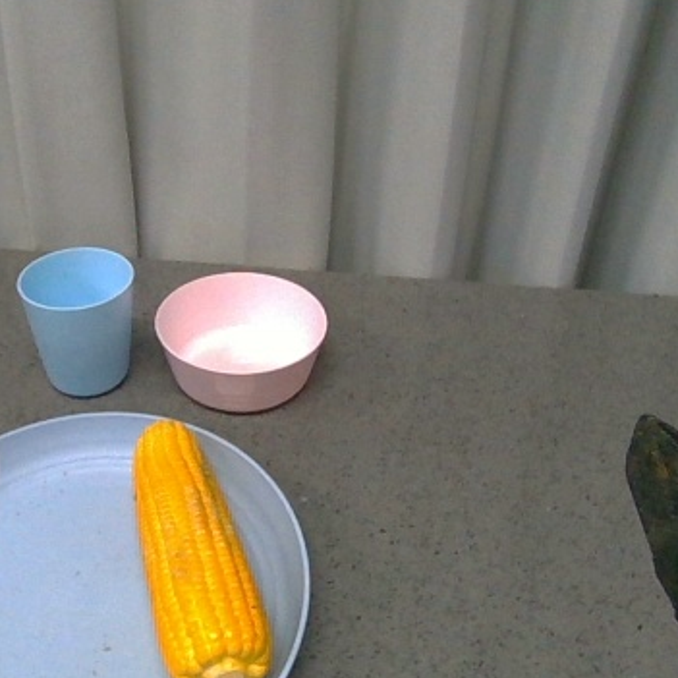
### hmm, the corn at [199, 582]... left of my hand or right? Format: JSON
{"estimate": "left"}

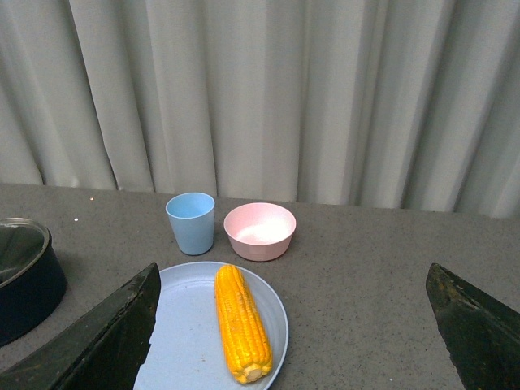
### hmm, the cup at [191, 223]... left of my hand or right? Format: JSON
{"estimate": "left"}

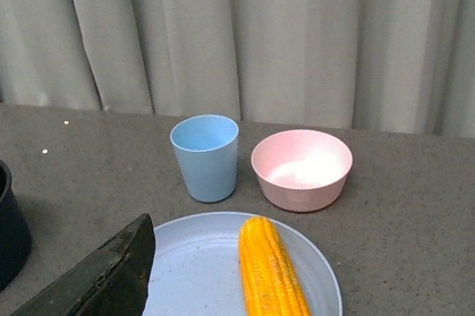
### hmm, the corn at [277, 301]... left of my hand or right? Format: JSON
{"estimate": "left"}

